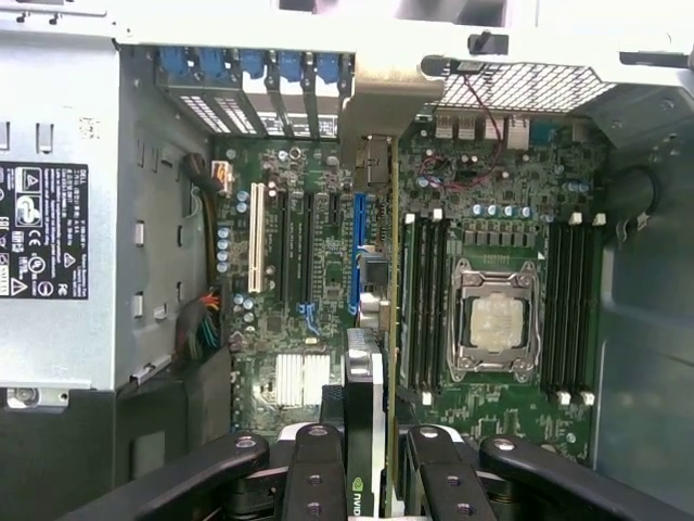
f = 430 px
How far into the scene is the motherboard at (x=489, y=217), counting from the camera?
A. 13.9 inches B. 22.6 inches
A. 13.9 inches
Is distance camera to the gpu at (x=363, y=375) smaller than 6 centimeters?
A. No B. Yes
A. No
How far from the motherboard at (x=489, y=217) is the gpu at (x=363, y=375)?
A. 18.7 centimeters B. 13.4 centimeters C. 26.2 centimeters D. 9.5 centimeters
C. 26.2 centimeters
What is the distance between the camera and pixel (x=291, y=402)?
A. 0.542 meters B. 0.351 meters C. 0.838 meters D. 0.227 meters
B. 0.351 meters
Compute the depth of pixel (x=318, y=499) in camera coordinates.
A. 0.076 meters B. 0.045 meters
A. 0.076 meters
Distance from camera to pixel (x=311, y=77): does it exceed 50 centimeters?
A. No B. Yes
A. No
